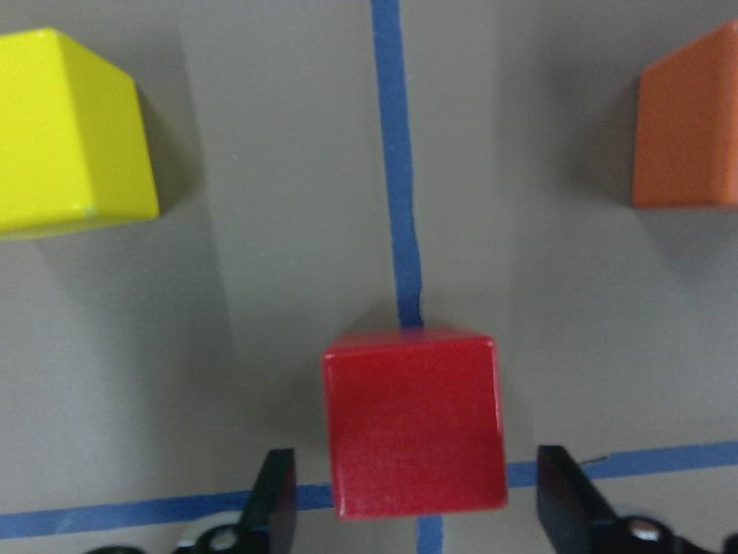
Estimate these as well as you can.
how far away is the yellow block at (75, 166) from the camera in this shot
about 14.2 centimetres
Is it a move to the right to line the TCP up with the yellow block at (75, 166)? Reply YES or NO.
NO
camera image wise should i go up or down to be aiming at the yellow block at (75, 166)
up
